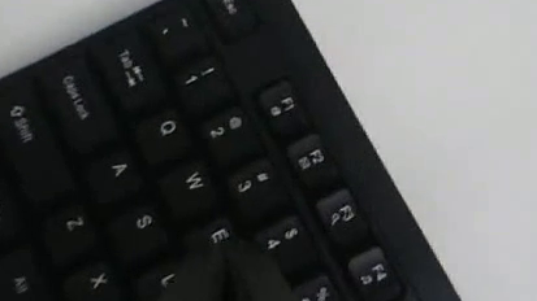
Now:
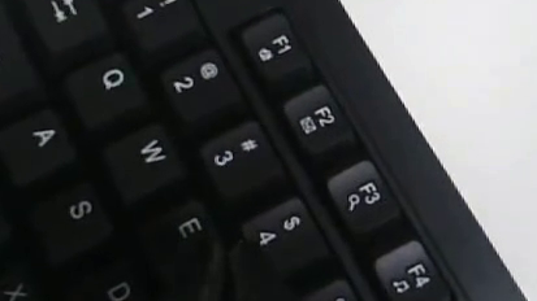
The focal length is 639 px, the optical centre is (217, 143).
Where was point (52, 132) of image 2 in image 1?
[125, 166]
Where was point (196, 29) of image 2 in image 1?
[226, 92]
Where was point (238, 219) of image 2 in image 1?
[253, 230]
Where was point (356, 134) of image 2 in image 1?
[338, 169]
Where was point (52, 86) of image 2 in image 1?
[124, 132]
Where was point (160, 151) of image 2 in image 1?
[200, 180]
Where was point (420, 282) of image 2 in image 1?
[380, 276]
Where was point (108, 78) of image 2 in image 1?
[164, 127]
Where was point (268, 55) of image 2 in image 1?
[277, 111]
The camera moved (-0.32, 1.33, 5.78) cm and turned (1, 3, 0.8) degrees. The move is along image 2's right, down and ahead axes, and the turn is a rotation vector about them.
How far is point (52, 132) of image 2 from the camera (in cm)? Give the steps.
Same point in image 1: (125, 166)
Lens distortion: small
Without the rotation = (125, 166) rotated by (-1, -3, -0.8) degrees = (91, 179)
Disparity in y = 179 - 132 = 47 px
Pixels from centre = 179 - 143 = 36 px
Depth = (focal length * move down - pixels from centre * move ahead) / disparity = (639 * 1.33 - 36 * 5.78) / 47 = (849.87 - 208.08) / 47 = 641.79 / 47 = 13.7 cm
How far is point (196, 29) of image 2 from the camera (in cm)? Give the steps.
Same point in image 1: (226, 92)
Lens distortion: small
Without the rotation = (226, 92) rotated by (-1, -3, -0.8) degrees = (192, 103)
Disparity in y = 103 - 29 = 74 px
Pixels from centre = 103 - 143 = -40 px
Depth = (focal length * move down - pixels from centre * move ahead) / disparity = (639 * 1.33 - (-40) * 5.78) / 74 = (849.87 - (-231.2)) / 74 = 1081.07 / 74 = 14.6 cm
